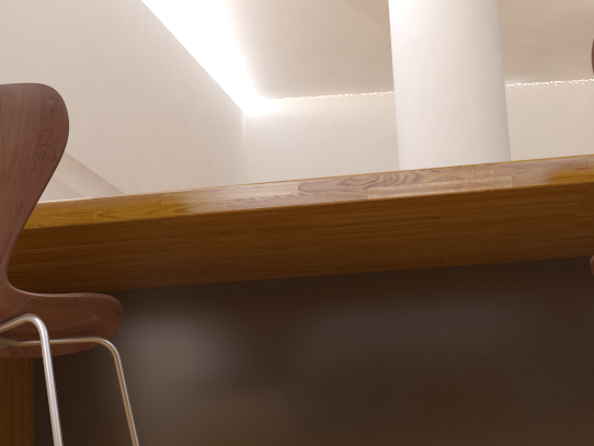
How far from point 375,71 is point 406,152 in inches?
168

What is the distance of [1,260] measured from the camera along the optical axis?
1.41 m

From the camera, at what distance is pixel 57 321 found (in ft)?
4.87

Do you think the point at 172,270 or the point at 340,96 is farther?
the point at 340,96

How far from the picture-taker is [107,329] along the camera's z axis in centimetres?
166

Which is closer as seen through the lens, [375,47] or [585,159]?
[585,159]

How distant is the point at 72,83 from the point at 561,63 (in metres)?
4.48

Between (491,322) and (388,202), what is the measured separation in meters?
0.74

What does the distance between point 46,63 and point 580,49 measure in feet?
15.1

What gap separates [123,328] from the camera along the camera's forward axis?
2443 mm

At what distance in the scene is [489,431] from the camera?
7.36 feet

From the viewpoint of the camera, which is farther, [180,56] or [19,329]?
[180,56]

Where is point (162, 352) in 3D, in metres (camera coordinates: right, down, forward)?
(-0.33, 0.32, 2.41)

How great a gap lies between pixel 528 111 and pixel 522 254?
239 inches

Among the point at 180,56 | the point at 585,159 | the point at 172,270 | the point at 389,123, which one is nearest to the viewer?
the point at 585,159

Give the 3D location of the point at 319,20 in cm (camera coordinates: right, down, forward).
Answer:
(16, -140, 688)

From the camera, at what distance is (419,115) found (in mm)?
3651

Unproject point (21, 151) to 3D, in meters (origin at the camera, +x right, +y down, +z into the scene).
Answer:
(-0.39, -0.10, 1.41)

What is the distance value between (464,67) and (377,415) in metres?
1.74

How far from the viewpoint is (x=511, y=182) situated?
163cm

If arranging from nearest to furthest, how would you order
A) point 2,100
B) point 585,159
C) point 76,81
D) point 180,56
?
point 2,100, point 585,159, point 76,81, point 180,56

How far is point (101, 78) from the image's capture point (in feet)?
16.1

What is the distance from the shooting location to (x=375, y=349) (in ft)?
7.64
